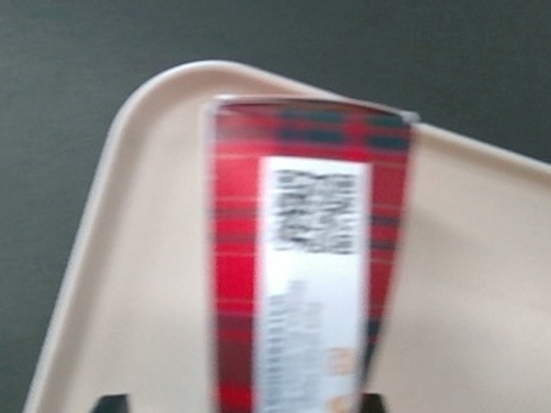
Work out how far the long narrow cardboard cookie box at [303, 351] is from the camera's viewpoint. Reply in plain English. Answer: The long narrow cardboard cookie box at [303, 351] is at a depth of 12 centimetres.
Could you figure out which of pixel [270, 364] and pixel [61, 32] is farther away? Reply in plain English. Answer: Of pixel [270, 364] and pixel [61, 32], the one sitting further away is pixel [61, 32].
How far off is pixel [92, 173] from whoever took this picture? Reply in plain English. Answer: The distance between the lens and pixel [92, 173] is 22 centimetres.
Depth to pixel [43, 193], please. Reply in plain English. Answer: The image puts pixel [43, 193] at a depth of 22 centimetres.
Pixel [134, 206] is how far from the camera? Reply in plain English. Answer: The depth of pixel [134, 206] is 22 centimetres.
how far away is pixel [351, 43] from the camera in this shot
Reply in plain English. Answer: Pixel [351, 43] appears at a camera distance of 23 centimetres.
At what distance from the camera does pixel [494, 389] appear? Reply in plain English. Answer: The distance between the lens and pixel [494, 389] is 23 centimetres.
